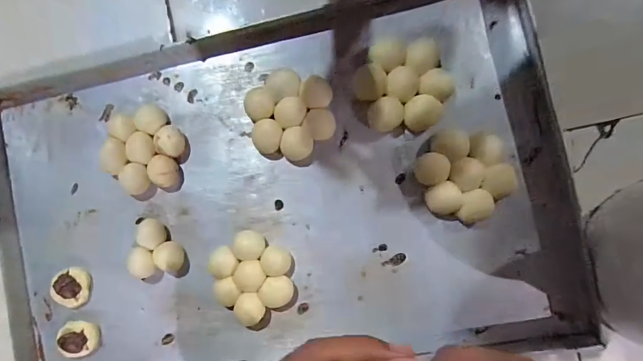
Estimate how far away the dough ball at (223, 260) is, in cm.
46.5
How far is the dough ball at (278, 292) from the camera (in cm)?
45.5
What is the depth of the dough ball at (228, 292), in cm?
46.2
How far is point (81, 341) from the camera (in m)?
0.480
